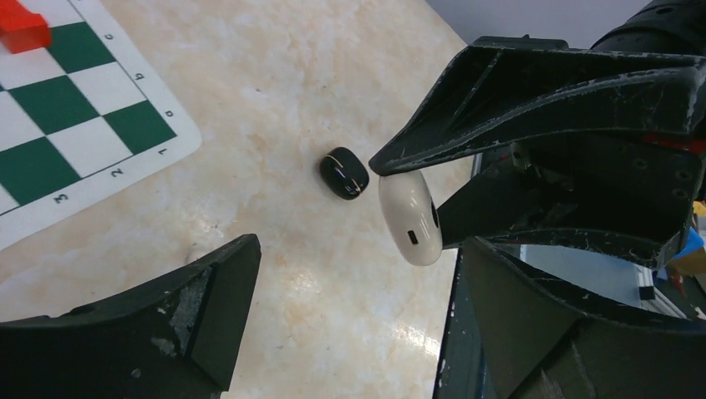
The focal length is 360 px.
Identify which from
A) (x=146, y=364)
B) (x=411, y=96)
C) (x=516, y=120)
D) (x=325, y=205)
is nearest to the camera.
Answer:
(x=146, y=364)

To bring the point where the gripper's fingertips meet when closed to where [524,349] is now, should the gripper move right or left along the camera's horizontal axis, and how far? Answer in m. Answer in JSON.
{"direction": "right", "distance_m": 0.042}

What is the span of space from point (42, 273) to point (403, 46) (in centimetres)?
48.5

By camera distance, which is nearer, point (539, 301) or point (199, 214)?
point (539, 301)

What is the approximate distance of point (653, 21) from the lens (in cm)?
16.7

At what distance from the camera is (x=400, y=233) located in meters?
0.169

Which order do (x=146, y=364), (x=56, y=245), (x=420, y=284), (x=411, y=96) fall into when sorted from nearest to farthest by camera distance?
(x=146, y=364) < (x=56, y=245) < (x=420, y=284) < (x=411, y=96)

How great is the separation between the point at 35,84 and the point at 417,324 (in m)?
0.386

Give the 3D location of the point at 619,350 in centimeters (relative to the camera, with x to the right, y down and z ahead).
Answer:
(4.2, 2.4, 5.7)

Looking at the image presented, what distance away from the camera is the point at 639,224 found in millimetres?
163

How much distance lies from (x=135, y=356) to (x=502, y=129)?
0.463 feet

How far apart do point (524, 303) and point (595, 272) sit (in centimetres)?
69.6

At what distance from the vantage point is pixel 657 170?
147mm

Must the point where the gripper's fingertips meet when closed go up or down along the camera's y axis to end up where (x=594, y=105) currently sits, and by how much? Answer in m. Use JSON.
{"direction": "up", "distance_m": 0.053}

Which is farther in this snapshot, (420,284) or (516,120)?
(420,284)

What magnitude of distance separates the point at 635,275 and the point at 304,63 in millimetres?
806

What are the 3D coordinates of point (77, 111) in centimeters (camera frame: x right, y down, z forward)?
(-20.5, -6.4, 25.9)

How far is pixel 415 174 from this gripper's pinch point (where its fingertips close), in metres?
0.046

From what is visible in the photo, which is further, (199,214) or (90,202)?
(199,214)

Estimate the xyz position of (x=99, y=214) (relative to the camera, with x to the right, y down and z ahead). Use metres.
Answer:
(-0.182, 0.011, 0.250)

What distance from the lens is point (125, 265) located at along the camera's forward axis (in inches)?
9.84

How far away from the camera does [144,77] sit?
29.5 cm

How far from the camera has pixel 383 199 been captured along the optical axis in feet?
0.552

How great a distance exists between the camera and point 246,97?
347mm

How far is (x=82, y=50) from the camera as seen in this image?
27.3 cm

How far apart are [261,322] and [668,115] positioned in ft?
0.926

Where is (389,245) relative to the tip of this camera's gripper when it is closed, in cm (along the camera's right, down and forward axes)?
(3.3, 3.1, 24.7)
